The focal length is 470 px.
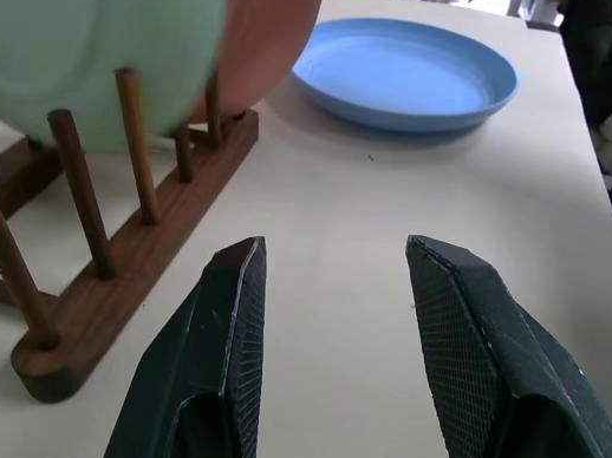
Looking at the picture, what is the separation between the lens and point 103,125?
0.706ft

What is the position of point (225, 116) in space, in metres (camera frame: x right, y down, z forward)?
(-0.054, -0.075, 0.308)

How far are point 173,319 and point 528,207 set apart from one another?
0.942 ft

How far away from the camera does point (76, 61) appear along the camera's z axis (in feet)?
0.64

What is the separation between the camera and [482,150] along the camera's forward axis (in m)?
0.35

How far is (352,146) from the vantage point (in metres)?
0.34

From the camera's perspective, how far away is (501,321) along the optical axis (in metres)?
0.07

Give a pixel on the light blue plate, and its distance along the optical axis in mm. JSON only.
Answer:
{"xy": [408, 73], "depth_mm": 439}

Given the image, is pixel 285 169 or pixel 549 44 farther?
pixel 549 44

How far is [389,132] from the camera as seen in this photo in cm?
36.0

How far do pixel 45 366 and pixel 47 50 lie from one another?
0.13m

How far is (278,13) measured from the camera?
0.839 ft

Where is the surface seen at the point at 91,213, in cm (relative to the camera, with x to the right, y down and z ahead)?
(-8.6, -0.6, 18.5)

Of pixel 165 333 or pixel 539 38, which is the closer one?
pixel 165 333

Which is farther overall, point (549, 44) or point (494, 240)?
point (549, 44)

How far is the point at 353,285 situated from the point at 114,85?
14.8cm

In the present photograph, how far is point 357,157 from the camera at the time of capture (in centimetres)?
33.2

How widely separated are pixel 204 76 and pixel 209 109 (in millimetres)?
88
